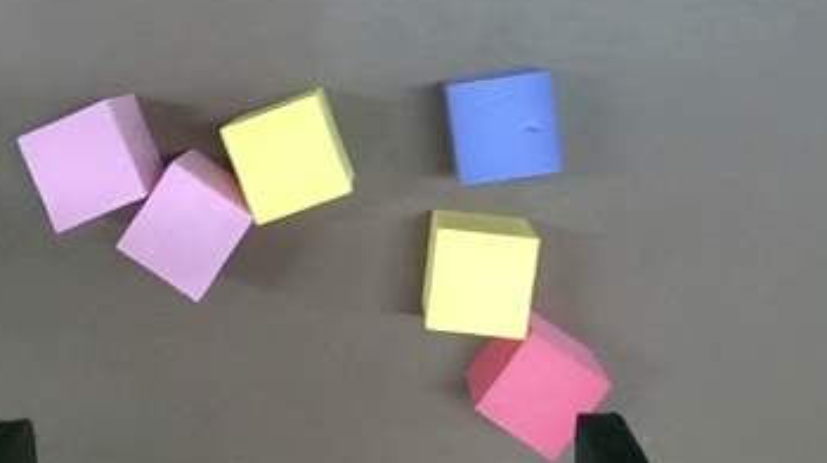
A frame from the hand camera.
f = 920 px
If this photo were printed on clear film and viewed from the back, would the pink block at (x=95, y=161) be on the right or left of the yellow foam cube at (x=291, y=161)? Right.
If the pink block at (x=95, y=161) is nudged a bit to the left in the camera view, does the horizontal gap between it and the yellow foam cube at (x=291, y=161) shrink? No.
